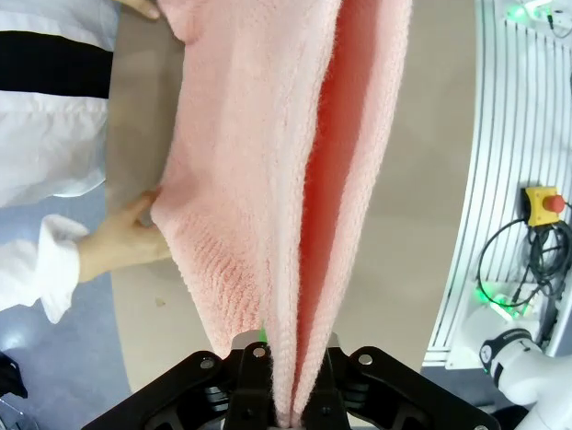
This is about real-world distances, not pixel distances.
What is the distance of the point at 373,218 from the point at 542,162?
0.46 meters

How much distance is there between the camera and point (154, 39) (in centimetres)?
46.0

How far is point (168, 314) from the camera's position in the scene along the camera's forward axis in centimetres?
56.4

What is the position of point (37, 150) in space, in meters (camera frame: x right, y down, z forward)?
(-0.338, -0.089, 0.360)

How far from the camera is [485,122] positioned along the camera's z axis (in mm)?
581

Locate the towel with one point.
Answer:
(271, 178)

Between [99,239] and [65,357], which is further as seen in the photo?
[65,357]

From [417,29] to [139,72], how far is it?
1.457 ft

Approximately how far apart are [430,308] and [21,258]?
0.64 metres

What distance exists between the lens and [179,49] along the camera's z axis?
46.3 centimetres

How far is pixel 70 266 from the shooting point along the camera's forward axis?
34.6 cm

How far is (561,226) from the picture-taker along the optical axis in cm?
59.1

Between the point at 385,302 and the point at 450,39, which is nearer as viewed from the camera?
the point at 450,39

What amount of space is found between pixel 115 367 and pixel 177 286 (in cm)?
161.0

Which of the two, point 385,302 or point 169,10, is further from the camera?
point 385,302

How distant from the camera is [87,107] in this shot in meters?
0.43

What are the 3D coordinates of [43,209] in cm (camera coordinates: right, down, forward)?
(-131.1, -3.5, 147.6)

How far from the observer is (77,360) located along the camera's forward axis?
1699mm
